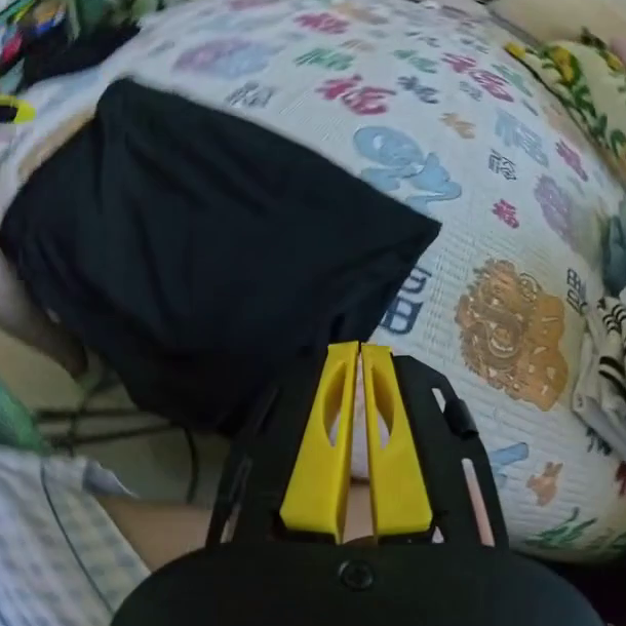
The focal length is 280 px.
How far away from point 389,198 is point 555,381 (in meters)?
0.30

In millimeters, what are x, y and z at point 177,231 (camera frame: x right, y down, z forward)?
(-134, -81, 265)

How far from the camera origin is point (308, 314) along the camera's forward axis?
25.0 cm

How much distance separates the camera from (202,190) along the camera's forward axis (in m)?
0.28

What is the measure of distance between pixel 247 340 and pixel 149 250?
13.6cm

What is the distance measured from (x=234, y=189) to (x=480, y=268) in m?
0.28

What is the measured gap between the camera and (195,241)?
26.3 cm

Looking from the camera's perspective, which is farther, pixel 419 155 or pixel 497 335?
pixel 419 155

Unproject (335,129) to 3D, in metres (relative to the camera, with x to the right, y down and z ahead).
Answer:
(0.020, -0.239, 0.337)

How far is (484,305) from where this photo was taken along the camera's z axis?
0.28m

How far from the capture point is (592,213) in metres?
0.40

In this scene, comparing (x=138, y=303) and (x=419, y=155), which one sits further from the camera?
(x=419, y=155)

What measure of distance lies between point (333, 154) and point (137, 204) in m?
0.23

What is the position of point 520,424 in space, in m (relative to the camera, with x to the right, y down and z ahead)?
(0.220, 0.115, 0.237)

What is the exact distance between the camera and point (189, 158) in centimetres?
29.5

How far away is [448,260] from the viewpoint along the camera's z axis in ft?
0.95

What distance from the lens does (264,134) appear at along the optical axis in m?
0.31

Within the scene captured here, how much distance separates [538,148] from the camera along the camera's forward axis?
0.42 m

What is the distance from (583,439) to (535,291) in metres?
0.21

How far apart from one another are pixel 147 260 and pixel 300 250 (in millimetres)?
148
